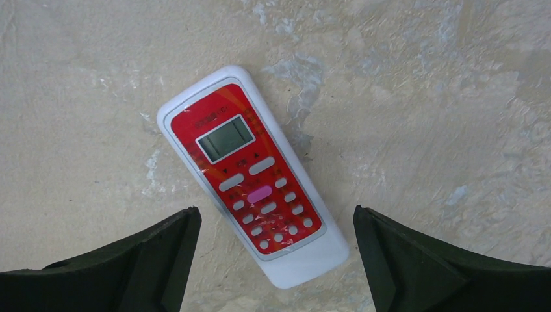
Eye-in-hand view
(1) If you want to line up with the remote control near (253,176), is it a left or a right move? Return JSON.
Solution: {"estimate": "left"}
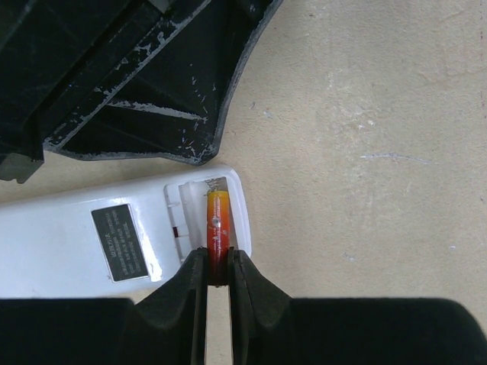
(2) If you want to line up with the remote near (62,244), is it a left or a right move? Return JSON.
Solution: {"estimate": "left"}
